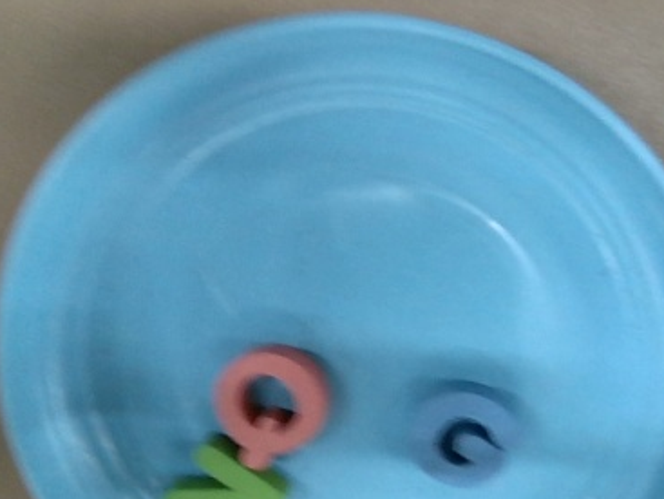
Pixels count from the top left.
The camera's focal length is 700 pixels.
1. How far is the spot at (444, 268) from where the picture was taken in centimetres?
19.5
2. whether the spot at (127, 344) is farther from the viewer than the spot at (290, 53)
yes
3. Estimate the distance that separates the spot at (444, 268) and the spot at (290, 53). In centimetres, please.
7.0
4. camera to the spot at (534, 429) distance pls
In centimetres, please.
20.0
5. How far away from the viewer does the spot at (82, 286) sit in centimetres?
20.5
6. Let me check the distance from the spot at (82, 286) to the spot at (259, 178). In centimetres, please.
5.9
7. Looking at this photo, what's the depth of the spot at (559, 290) in centimetres?
19.0
8. Need depth of the spot at (259, 178) from the camera. In centimetres, please.
19.7
